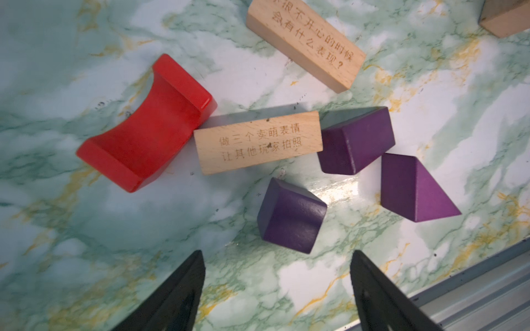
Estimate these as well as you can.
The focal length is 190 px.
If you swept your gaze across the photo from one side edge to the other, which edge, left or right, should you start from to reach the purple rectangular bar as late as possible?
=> Left
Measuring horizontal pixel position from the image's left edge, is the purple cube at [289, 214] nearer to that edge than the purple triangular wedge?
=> Yes
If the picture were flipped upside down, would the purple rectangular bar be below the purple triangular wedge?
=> Yes
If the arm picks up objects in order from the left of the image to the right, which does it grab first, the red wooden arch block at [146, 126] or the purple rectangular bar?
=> The red wooden arch block
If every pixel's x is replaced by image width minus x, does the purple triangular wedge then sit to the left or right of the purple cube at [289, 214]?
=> Left
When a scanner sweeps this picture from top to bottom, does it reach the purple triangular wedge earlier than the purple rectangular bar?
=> No
